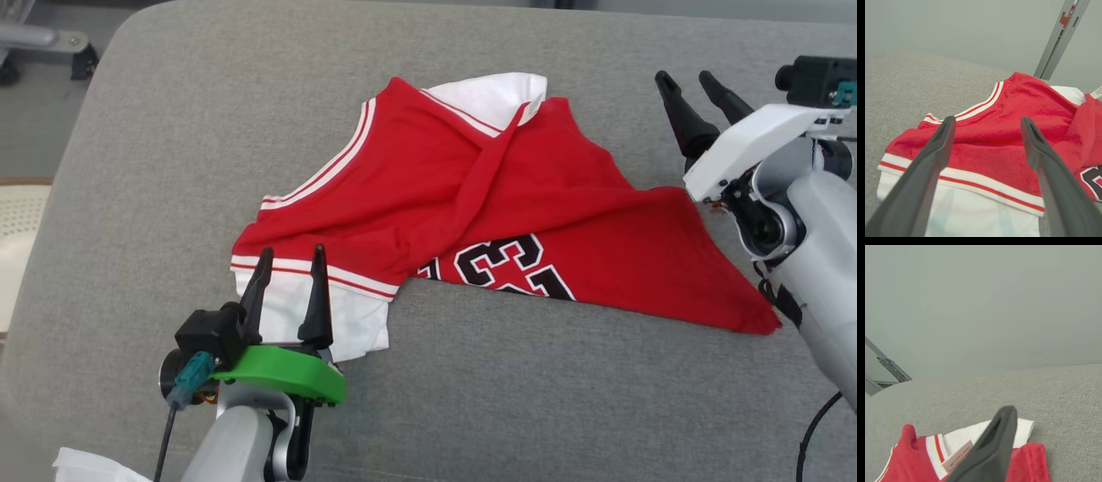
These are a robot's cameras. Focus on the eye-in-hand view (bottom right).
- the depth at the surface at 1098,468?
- Approx. 199 mm
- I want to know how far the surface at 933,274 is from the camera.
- Approx. 742 mm
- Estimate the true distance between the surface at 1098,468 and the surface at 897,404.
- Approx. 394 mm
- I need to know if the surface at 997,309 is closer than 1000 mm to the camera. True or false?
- True
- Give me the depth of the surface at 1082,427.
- Approx. 244 mm
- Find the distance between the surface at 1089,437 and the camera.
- Approx. 228 mm
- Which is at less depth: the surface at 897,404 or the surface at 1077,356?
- The surface at 897,404
